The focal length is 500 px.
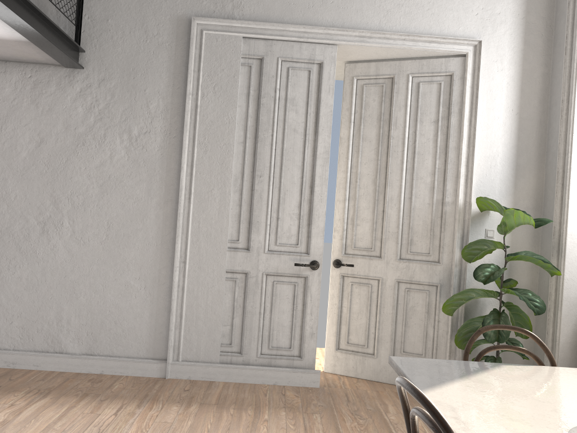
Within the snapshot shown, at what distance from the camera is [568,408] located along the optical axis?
1.58 meters

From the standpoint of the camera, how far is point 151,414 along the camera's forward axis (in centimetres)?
328

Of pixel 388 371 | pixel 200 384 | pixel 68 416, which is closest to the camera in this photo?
pixel 68 416

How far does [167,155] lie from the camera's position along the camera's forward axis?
4076 mm

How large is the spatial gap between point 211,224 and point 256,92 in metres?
1.15

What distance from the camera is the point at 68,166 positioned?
4.06 meters

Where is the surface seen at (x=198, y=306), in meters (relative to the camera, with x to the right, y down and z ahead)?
(-0.73, 0.70, 4.07)

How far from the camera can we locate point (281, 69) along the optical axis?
414cm

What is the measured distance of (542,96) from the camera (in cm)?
415

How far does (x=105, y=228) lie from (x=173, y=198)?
0.60 m

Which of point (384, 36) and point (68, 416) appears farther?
point (384, 36)

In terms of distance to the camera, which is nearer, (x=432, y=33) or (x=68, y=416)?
(x=68, y=416)

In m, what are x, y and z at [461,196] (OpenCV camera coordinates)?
(1.43, -0.20, 4.12)

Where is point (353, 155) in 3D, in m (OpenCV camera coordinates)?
(0.58, -0.58, 4.50)

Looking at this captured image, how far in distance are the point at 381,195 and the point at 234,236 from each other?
1335 mm

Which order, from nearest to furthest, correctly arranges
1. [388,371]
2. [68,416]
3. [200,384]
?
[68,416] → [200,384] → [388,371]

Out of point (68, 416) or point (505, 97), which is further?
point (505, 97)

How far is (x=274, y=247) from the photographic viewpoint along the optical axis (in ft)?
13.5

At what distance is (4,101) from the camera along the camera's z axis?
4048 mm

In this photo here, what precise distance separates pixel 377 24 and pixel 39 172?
9.91 ft

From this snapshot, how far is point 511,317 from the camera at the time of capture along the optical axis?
155 inches

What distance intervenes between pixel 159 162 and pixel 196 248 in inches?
30.0

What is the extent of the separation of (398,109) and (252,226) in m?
1.63
